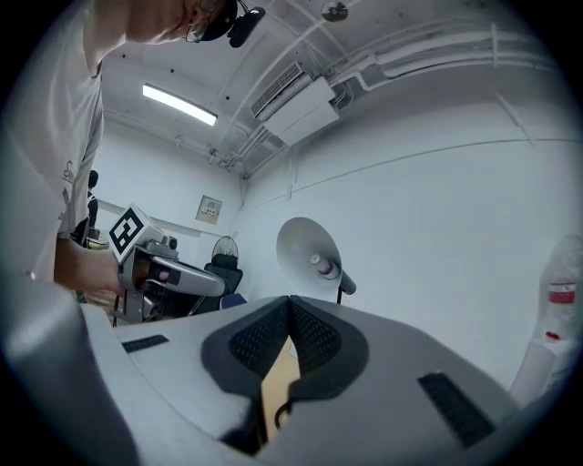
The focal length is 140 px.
Is the surface at (228, 204) in front of the surface at (168, 204), as seen from the camera?

No

Is the surface at (252, 151) in front of the surface at (287, 106), as seen from the camera?

No

Is the surface at (248, 157) in front of the surface at (317, 139), as seen from the camera?

No

Is the surface at (200, 144) less than 100 cm away from where the picture was taken?

No

